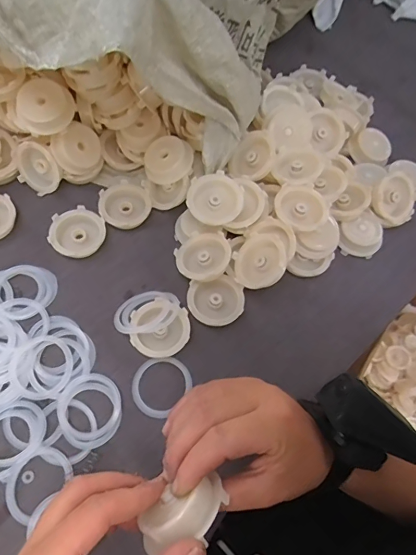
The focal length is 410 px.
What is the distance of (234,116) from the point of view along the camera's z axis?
376mm

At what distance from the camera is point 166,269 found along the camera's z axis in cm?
41.5

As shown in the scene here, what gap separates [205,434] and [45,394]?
0.625 feet

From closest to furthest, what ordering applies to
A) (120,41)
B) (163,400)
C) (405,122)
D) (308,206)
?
(120,41), (163,400), (308,206), (405,122)

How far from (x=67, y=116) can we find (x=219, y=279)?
215mm

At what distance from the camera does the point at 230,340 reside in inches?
15.10

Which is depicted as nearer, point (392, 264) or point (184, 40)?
point (184, 40)

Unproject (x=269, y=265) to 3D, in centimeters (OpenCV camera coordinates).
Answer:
(5.8, -1.2, 38.4)

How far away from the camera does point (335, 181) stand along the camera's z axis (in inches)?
16.97

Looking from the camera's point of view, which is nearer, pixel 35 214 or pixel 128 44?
pixel 128 44

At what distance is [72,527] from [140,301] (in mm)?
212

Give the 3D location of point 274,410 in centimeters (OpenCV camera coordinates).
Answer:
(3.8, 7.5, 23.1)

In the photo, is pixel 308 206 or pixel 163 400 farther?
pixel 308 206

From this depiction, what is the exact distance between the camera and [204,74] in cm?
33.0

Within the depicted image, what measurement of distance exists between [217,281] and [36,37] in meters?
0.251

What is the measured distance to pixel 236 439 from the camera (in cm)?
22.0

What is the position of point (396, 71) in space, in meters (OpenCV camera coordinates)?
(0.263, -0.287, 0.568)

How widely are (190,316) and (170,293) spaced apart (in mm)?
29

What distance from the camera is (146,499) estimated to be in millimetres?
216

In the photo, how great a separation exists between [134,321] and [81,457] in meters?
0.121

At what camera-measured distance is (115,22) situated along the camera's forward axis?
0.808 ft

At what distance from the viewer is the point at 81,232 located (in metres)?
0.419

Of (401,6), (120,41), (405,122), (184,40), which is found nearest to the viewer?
(120,41)
